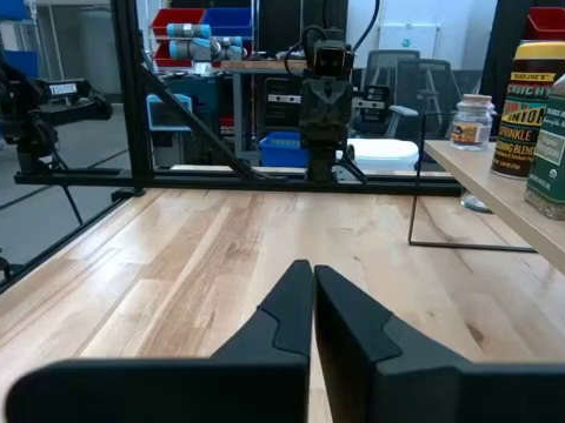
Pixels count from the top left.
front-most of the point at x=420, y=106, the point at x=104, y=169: the point at x=104, y=169
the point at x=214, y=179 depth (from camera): 78.1 cm
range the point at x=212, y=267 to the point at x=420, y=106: 351.9 cm
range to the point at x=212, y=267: 47.7 cm
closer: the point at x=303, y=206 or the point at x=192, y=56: the point at x=303, y=206
